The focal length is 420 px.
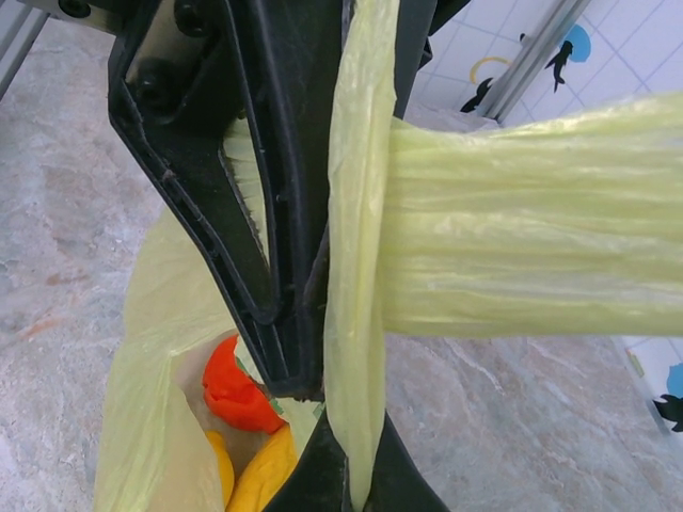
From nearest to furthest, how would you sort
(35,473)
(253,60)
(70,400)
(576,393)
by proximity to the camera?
(253,60)
(35,473)
(70,400)
(576,393)

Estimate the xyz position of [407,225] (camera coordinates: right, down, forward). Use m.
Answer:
(0.011, -0.006, 0.076)

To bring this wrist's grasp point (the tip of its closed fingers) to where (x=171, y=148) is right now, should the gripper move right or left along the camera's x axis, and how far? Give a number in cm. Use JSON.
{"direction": "left", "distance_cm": 3.9}

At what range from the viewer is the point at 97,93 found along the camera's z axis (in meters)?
0.479

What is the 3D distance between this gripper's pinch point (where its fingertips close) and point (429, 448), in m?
0.304

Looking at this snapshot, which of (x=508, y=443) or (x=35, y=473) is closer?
(x=35, y=473)

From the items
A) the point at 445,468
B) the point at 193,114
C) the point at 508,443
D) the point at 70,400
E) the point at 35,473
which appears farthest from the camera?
the point at 508,443

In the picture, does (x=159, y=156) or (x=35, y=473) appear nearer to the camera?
(x=159, y=156)

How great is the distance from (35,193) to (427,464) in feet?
1.397

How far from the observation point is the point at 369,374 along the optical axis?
0.072 m

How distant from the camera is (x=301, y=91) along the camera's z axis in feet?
0.205

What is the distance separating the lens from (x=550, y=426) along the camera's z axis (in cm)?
41.3

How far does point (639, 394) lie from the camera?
47.9cm

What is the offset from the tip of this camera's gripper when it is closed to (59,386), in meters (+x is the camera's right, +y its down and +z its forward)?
(-0.208, 0.059, 0.202)

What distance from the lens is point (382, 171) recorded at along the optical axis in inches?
2.71

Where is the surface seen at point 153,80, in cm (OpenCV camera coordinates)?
(-3.8, -3.5, 8.2)

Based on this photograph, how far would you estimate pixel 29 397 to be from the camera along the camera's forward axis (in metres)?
0.287

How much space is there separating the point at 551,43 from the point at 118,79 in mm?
786

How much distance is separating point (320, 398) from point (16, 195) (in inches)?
16.83

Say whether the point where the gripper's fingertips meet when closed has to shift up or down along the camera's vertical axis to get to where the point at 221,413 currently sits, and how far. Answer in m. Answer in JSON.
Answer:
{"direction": "down", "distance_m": 0.072}

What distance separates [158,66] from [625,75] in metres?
0.688

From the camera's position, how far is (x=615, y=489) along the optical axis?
395 mm

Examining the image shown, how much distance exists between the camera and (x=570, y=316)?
0.076 meters

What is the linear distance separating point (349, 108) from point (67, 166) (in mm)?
442

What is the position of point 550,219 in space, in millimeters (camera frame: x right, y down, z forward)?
(38, -7, 76)

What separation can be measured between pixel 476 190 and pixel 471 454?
14.09 inches
